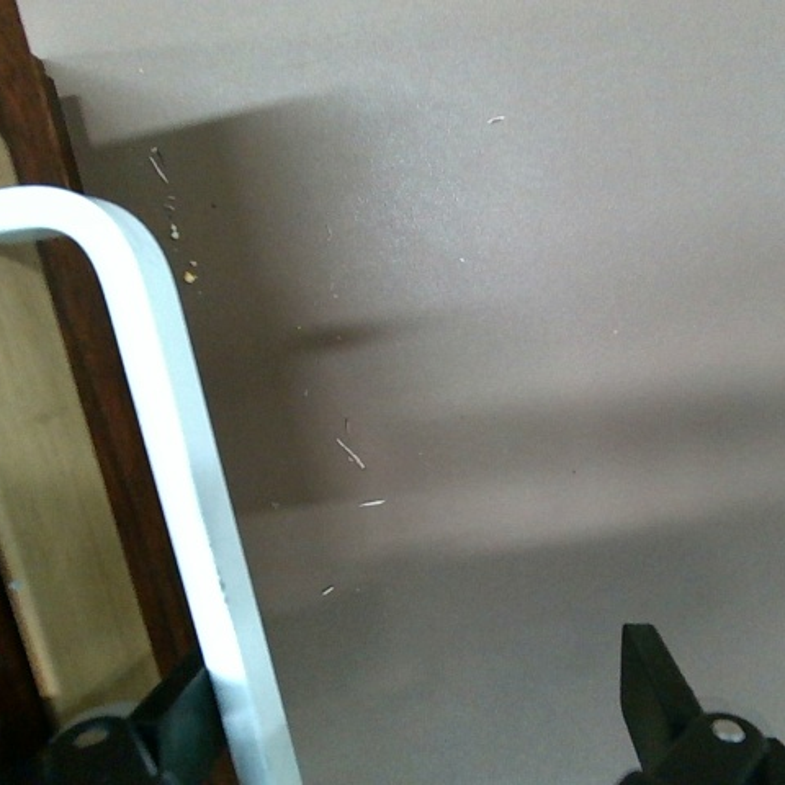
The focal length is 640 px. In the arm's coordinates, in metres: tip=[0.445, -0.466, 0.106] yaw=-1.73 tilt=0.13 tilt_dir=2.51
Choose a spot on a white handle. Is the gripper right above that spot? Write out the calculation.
White handle: at (22, 213)
Spot straight below the gripper: (467, 489)
Error right in the image: about -0.075 m
Error up in the image: about 0.105 m
Image right, in the arm's axes = (cos(yaw), sin(yaw)) = (cos(-1.73), sin(-1.73)) = (-0.159, -0.987)
Image up, in the arm's axes = (-sin(yaw), cos(yaw)) = (0.987, -0.159)
Move = error right * image right + error up * image up = -0.075 * (-0.159, -0.987) + 0.105 * (0.987, -0.159) = (0.116, 0.057) m
Goal = tip + move = (0.445, -0.466) + (0.116, 0.057) = (0.561, -0.409) m
Length of the move = sqrt(0.116^2 + 0.057^2) = 0.129 m
Lined up (within 0.02 m)? 0.129 >= 0.02, so no
